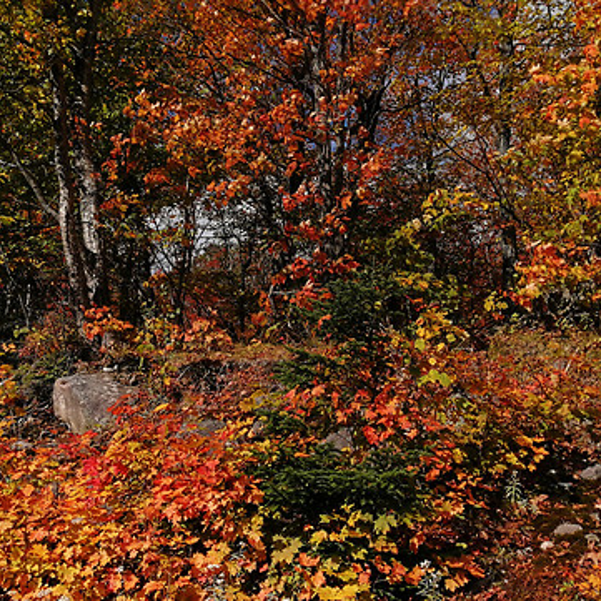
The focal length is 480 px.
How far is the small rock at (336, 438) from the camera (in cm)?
501.6
